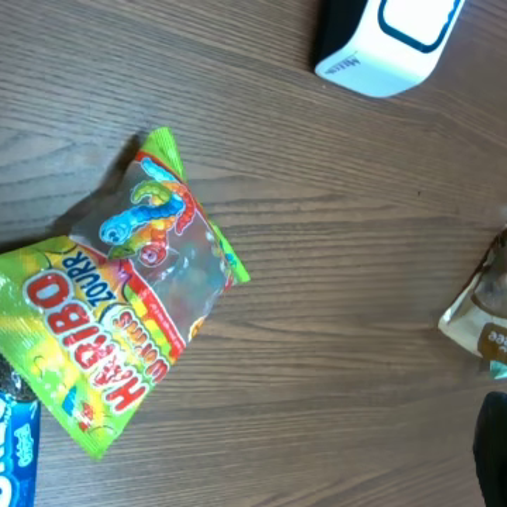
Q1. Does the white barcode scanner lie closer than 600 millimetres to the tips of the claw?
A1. Yes.

